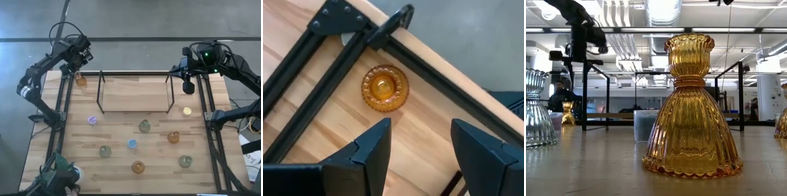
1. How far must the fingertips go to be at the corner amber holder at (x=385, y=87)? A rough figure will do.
17 centimeters
